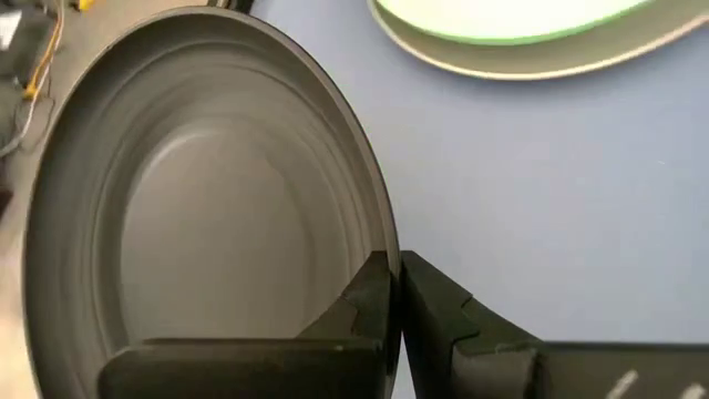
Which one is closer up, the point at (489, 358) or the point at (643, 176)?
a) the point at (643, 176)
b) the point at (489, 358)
b
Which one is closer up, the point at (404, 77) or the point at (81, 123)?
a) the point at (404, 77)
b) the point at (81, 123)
b
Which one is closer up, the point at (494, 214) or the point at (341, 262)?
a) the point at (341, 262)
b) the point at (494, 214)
a
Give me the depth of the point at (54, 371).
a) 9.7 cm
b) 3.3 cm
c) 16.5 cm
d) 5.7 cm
c
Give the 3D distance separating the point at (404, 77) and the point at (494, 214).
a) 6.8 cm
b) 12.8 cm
b
